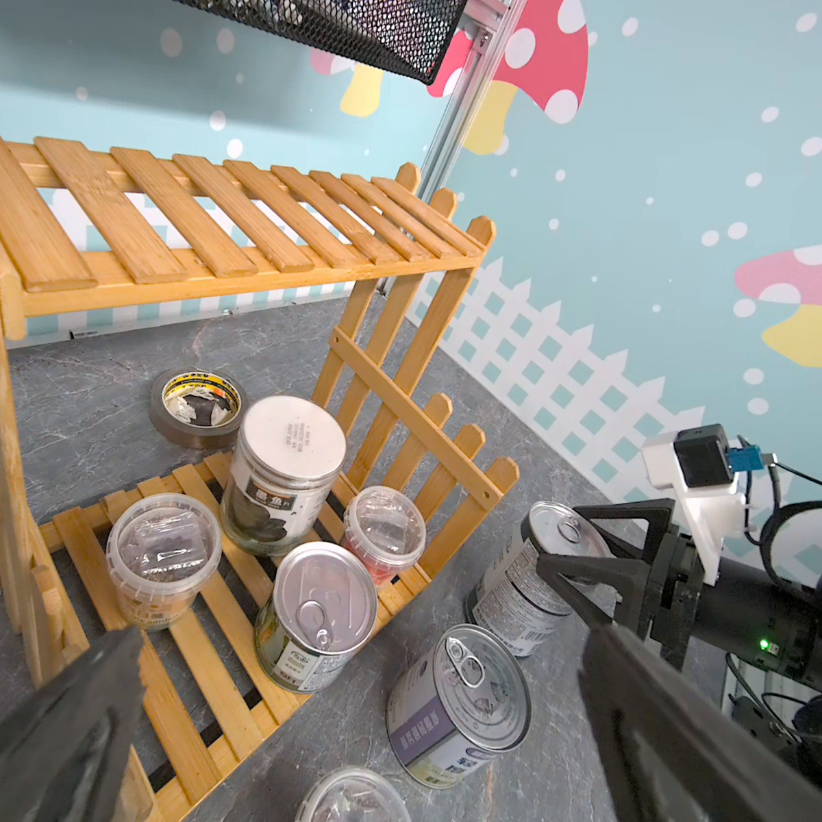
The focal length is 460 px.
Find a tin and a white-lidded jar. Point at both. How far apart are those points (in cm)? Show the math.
Tin: pixel (457, 703), depth: about 29.8 cm
White-lidded jar: pixel (165, 540), depth: about 30.1 cm
Gap in the image plane: about 21.5 cm
Depth gap = 30.1 - 29.8 = 0.3 cm
Distance = sqrt(gap in the image plane^2 + depth gap^2) = sqrt(21.5^2 + 0.3^2) = 21.5 cm
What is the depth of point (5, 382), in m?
0.14
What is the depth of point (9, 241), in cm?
14.0
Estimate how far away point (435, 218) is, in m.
0.33
